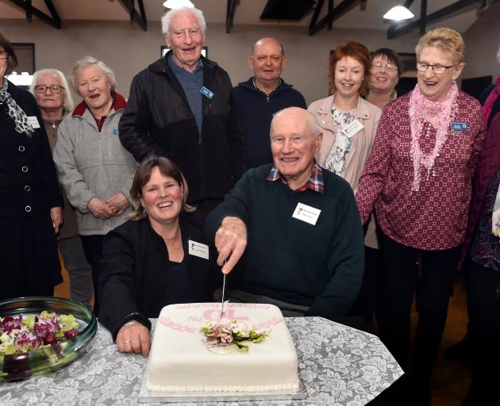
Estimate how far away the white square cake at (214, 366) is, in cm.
100.9
